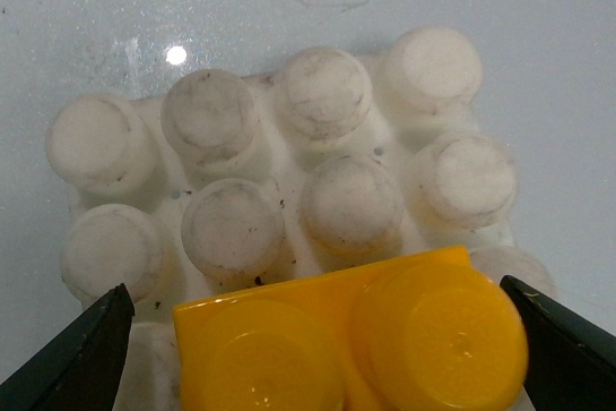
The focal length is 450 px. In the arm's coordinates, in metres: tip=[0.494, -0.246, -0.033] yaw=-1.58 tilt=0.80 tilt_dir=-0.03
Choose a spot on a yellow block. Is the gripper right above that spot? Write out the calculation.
Yellow block: pixel (350, 356)
Where the gripper would land: (299, 281)
Error right in the image: about 0.009 m
Error up in the image: about -0.015 m
Image right, in the arm's axes = (cos(yaw), sin(yaw)) = (cos(-1.58), sin(-1.58)) = (-0.009, -1.000)
Image up, in the arm's axes = (-sin(yaw), cos(yaw)) = (1.000, -0.009)
Move = error right * image right + error up * image up = 0.009 * (-0.009, -1.000) + (-0.015) * (1.000, -0.009) = (-0.015, -0.009) m
Goal = tip + move = (0.494, -0.246) + (-0.015, -0.009) = (0.479, -0.255) m
Distance to move = sqrt((-0.015)^2 + (-0.009)^2) = 0.017 m
Lined up (within 0.02 m)? 0.017 < 0.02, so yes
